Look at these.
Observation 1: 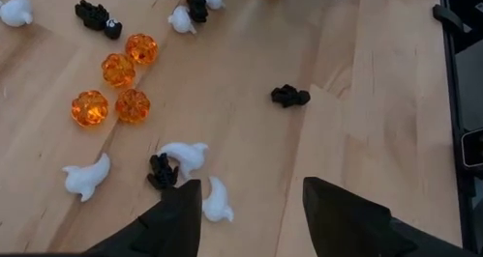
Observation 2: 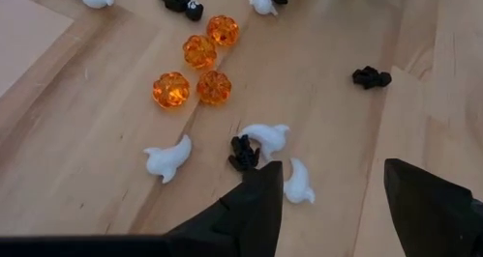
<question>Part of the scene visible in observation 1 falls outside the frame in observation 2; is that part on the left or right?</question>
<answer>Right</answer>
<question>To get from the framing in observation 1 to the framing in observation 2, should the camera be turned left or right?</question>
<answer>Left</answer>
